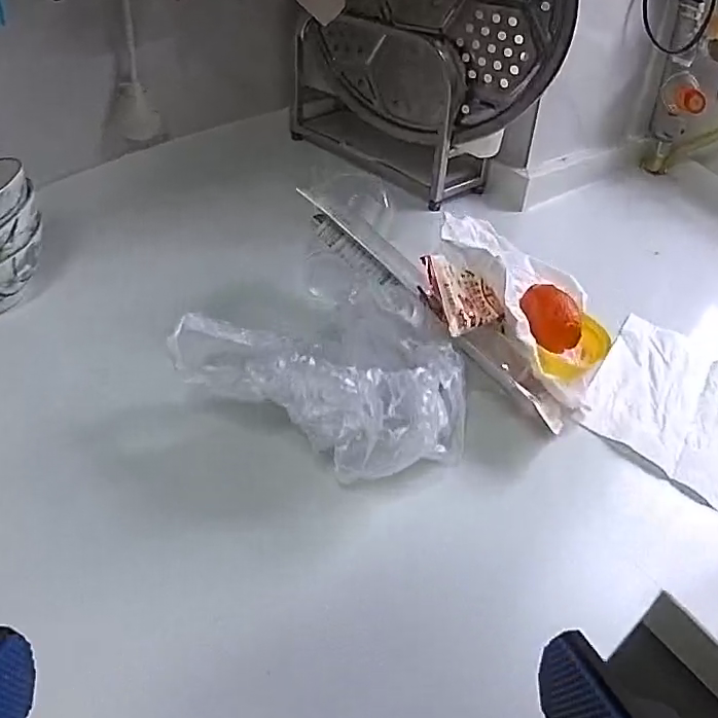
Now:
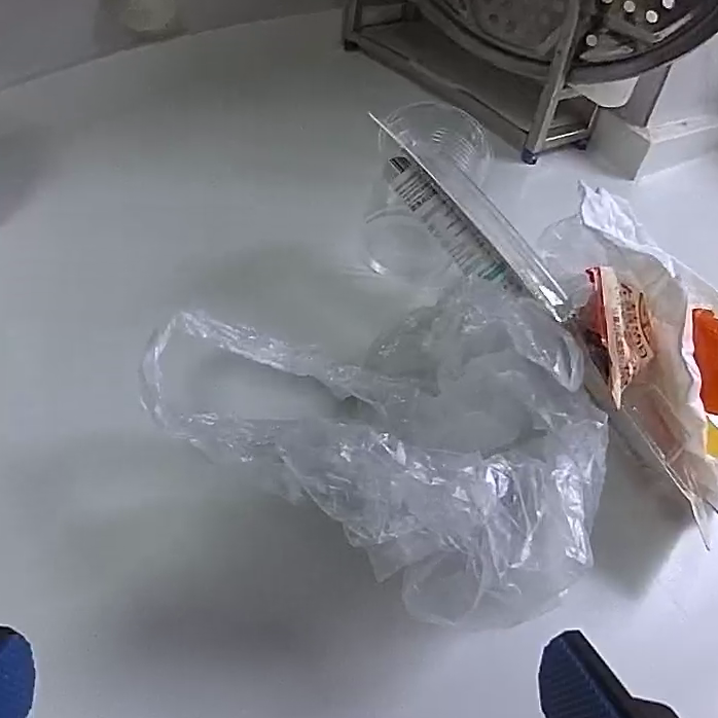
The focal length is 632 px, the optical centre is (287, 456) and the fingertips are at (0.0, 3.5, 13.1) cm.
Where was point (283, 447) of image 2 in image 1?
[249, 368]
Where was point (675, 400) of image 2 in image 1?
[516, 342]
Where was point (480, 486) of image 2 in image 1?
[363, 379]
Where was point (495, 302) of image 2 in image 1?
[375, 289]
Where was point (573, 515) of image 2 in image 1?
[427, 395]
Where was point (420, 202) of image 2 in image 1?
[333, 241]
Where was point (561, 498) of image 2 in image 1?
[417, 386]
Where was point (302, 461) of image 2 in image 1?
[260, 373]
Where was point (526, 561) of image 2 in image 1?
[395, 419]
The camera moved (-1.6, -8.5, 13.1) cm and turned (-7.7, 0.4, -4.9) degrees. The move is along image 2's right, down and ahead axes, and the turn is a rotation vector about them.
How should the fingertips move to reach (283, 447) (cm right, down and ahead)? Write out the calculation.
Same point in image 1: (249, 368)
Lens distortion: small
Without the rotation = (249, 368) rotated by (7.7, -0.4, 4.9) degrees = (255, 276)
Parallax in y = 276 - 447 = -171 px
Pixels from centre = 276 - 456 = -180 px
Depth = (focal length × move down - pixels from centre × move ahead) / parallax = (632 × (-8.5) - (-180) × 13.1) / (-171) = (-5372 - (-2358)) / (-171) = -3014 / (-171) = 17.6 cm
Right of the camera = (x - centre x) × depth / focal length = (283 - 287) × 17.6 / 632 = -0.1 cm
Down from the camera = (y - centre y) × depth / focal length = (447 - 456) × 17.6 / 632 = -0.3 cm
From the fingertips = (right, down, depth) - fingertips = (-0.1, -0.3, 17.6) - (0.0, 3.5, 13.1) = (-0.1, -3.8, 4.5) cm
Would closing now pinch that exact spot? no
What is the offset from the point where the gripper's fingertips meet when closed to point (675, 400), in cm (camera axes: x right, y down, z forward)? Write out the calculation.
Same point in image 1: (516, 342)
Lens distortion: too large to triangulate
Depth by eye ≈ 21.3 cm
Right of the camera ≈ 15.2 cm
Down from the camera ≈ -2.2 cm
From the fingertips = (right, down, depth) - fingertips = (15.2, -2.2, 21.3) - (0.0, 3.5, 13.1) = (15.2, -5.7, 8.2) cm
Would closing now pinch that exact spot? no
